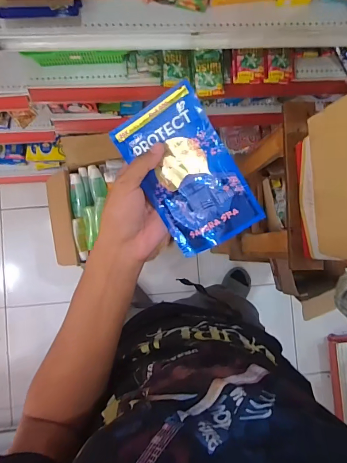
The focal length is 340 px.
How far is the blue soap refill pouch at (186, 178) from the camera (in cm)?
35.0
